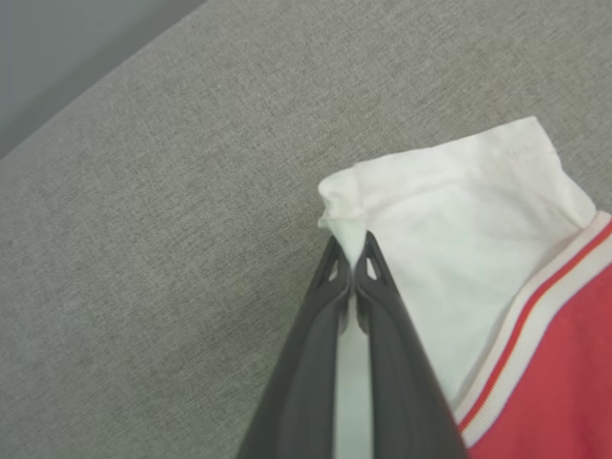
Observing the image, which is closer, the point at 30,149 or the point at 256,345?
the point at 256,345

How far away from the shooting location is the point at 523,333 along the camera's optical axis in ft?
0.39

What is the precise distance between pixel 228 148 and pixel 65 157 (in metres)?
0.09

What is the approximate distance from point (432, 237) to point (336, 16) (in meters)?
0.12

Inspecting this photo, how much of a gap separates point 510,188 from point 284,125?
0.10m

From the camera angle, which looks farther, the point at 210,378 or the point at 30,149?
the point at 30,149

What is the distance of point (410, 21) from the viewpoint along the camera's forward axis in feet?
0.45

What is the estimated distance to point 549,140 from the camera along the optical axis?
0.12 meters

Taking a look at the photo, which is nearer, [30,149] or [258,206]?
[258,206]

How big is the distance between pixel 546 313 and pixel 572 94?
98mm

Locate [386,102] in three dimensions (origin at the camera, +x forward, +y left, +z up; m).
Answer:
(0.135, -0.037, 0.058)

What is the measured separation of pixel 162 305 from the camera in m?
0.14

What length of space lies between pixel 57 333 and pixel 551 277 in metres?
0.22

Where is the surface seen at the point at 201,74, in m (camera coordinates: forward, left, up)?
(0.155, 0.051, 0.077)

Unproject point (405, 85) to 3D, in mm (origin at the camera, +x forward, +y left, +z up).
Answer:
(135, -45, 66)

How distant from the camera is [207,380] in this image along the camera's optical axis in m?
0.14

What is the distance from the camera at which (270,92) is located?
0.479 feet

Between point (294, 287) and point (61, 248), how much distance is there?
113 mm

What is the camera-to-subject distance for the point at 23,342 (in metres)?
0.15

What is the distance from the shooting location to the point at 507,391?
4.60 inches

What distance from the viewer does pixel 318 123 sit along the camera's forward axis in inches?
5.51
